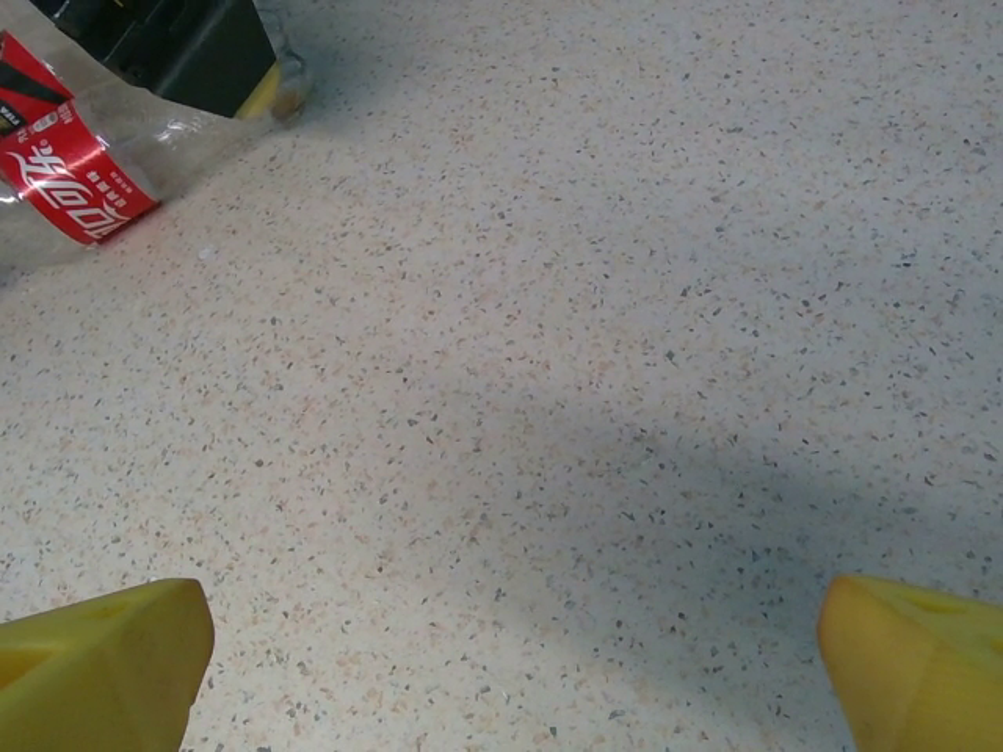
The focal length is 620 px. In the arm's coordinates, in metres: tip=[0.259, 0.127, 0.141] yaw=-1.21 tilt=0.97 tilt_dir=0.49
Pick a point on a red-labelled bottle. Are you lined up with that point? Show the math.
Red-labelled bottle: pixel (71, 180)
Spot straight below the gripper: (587, 668)
Gap right in the picture: about -0.244 m
Gap up in the picture: about 0.229 m
Picture right, in the arm's axes = (cos(yaw), sin(yaw)) = (cos(-1.21), sin(-1.21)) = (0.353, -0.936)
Picture up, in the arm's axes = (-sin(yaw), cos(yaw)) = (0.936, 0.353)
Move = gap right * picture right + gap up * picture up = -0.244 * (0.353, -0.936) + 0.229 * (0.936, 0.353) = (0.128, 0.309) m
Goal = tip + move = (0.259, 0.127) + (0.128, 0.309) = (0.387, 0.436) m
Distance to move = sqrt(0.128^2 + 0.309^2) = 0.334 m
Lined up (within 0.02 m)? 0.334 >= 0.02, so no
